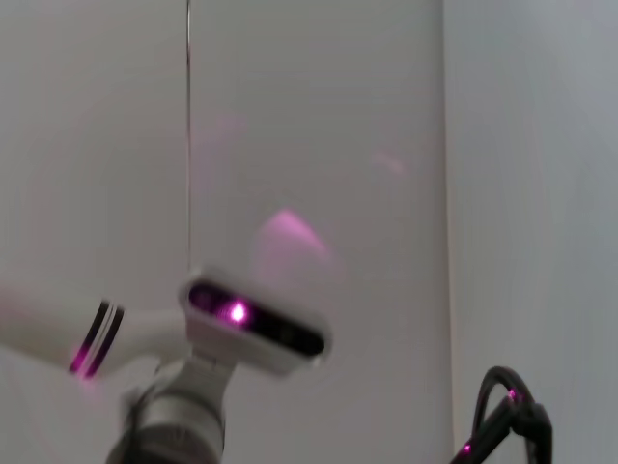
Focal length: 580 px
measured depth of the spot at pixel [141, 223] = 73.3 cm.
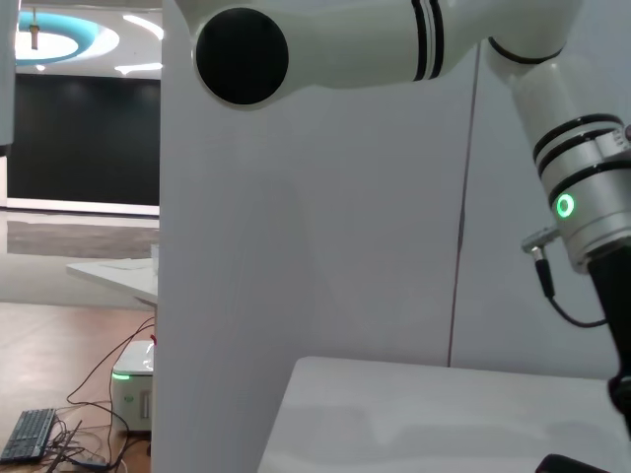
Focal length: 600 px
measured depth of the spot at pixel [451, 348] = 75.0 cm.
